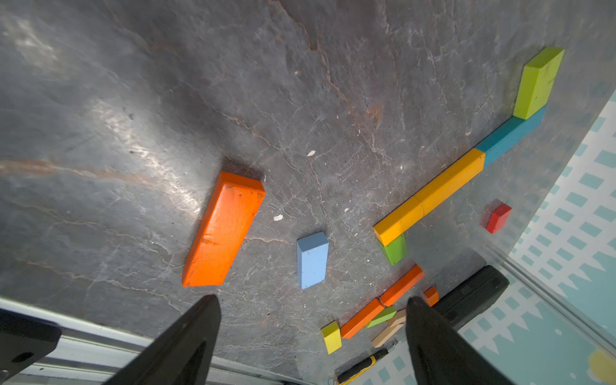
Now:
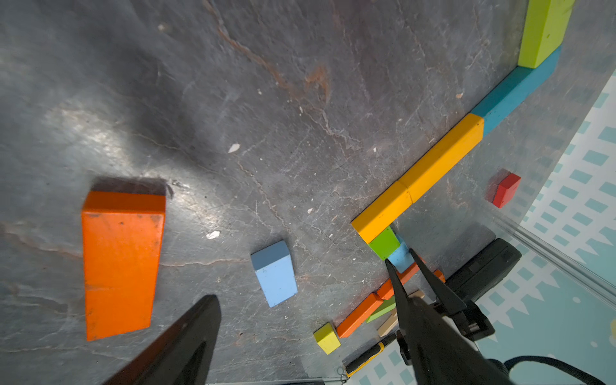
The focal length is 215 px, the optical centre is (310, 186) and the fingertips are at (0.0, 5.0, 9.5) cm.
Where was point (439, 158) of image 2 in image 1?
[447, 181]
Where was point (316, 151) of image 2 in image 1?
[361, 163]
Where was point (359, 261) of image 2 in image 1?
[371, 263]
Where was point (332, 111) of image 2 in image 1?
[378, 134]
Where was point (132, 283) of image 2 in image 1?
[227, 244]
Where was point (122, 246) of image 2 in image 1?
[233, 213]
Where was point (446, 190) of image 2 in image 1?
[449, 210]
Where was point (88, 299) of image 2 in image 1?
[195, 251]
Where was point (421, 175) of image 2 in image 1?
[432, 193]
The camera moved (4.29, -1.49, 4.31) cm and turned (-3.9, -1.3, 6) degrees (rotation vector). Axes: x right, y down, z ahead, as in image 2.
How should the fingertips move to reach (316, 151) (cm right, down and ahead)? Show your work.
Same point in image 1: (361, 163)
Lens distortion: small
Without the rotation = (361, 163) rotated by (3.9, 1.3, -6) degrees = (363, 142)
Disparity in x = 363 - 316 = 47 px
Pixels from centre = 363 - 310 = 53 px
Depth = (focal length * move right - pixels from centre * move ahead) / disparity = (215 * 4.29 - 53 * 4.31) / 47 = (922.35 - 228.43) / 47 = 693.92 / 47 = 14.8 cm
Right of the camera = (x - centre x) * depth / focal length = (316 - 310) * 14.8 / 215 = 0.4 cm
Down from the camera = (y - centre y) * depth / focal length = (151 - 186) * 14.8 / 215 = -2.4 cm
From the fingertips = (right, down, depth) - fingertips = (0.4, -2.4, 14.8) - (0.0, 5.0, 9.5) = (0.4, -7.4, 5.3) cm
Would the fingertips close on that exact spot? no
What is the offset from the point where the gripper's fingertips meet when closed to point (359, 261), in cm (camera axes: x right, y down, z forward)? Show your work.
Same point in image 1: (371, 263)
Lens distortion: small
Without the rotation = (371, 263) rotated by (3.9, 1.3, -6) degrees = (382, 240)
Disparity in x = 382 - 359 = 23 px
Pixels from centre = 382 - 310 = 72 px
Depth = (focal length * move right - pixels from centre * move ahead) / disparity = (215 * 4.29 - 72 * 4.31) / 23 = (922.35 - 310.32) / 23 = 612.03 / 23 = 26.6 cm
Right of the camera: about 6.0 cm
Down from the camera: about 8.7 cm
From the fingertips = (right, down, depth) - fingertips = (6.0, 8.7, 26.6) - (0.0, 5.0, 9.5) = (6.0, 3.7, 17.1) cm
Would the fingertips close on that exact spot? no
